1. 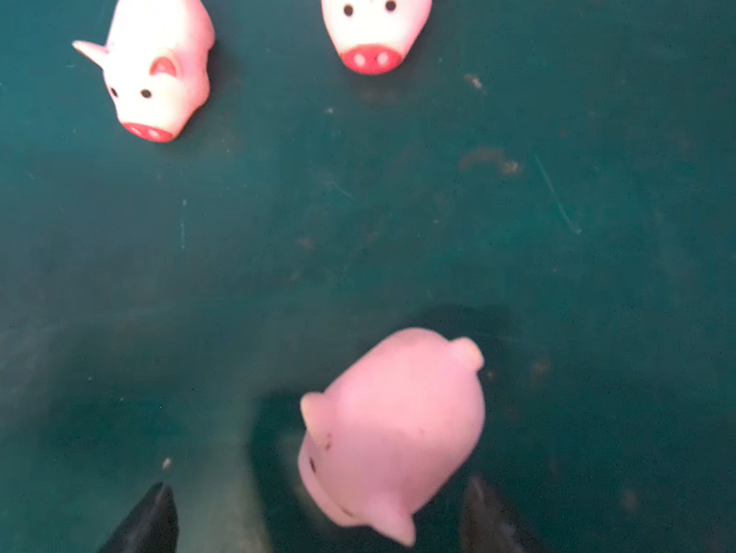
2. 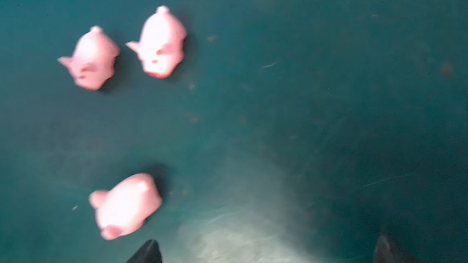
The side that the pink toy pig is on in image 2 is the left.
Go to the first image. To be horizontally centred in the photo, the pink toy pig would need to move right.
